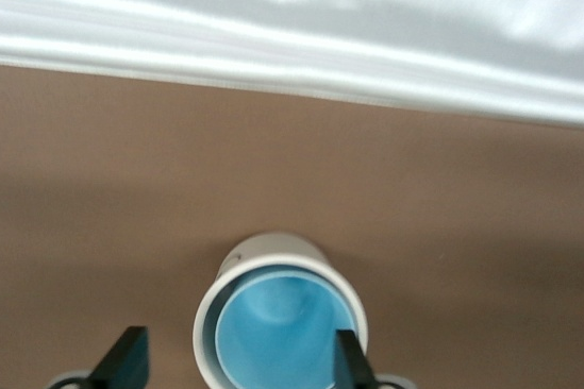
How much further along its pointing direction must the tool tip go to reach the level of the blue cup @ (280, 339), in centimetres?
about 10.5 centimetres
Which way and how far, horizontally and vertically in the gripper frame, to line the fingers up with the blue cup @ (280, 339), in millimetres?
right: 19 millimetres; down: 39 millimetres
